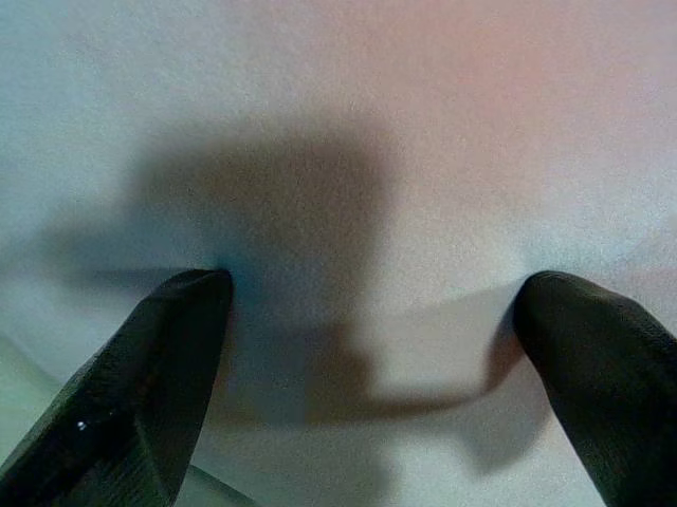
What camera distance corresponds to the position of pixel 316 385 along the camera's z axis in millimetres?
107

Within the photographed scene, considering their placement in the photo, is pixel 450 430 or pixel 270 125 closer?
pixel 270 125

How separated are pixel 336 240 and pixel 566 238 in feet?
0.167

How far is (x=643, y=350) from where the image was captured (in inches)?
2.60

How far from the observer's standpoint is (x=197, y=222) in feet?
0.303

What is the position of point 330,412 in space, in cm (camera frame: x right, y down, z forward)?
(-0.1, 4.2, 10.9)

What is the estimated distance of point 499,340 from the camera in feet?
0.335

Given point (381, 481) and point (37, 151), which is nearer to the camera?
point (37, 151)

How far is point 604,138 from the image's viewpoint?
8.6 centimetres

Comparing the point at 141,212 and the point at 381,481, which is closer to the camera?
the point at 141,212

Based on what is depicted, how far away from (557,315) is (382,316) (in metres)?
0.036

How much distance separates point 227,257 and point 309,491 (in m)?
0.071

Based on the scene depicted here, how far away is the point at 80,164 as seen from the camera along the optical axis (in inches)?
3.49

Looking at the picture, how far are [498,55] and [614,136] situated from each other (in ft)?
0.099

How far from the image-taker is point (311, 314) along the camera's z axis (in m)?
0.099

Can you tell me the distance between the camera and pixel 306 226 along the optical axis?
0.295 ft

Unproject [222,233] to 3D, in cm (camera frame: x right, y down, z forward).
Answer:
(-2.4, -0.3, 9.3)

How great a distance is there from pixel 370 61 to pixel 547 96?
3.5cm

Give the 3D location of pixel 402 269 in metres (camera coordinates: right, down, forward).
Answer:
(0.015, 0.004, 0.094)

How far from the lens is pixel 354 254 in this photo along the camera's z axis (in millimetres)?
92

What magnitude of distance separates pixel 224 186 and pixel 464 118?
0.050 metres
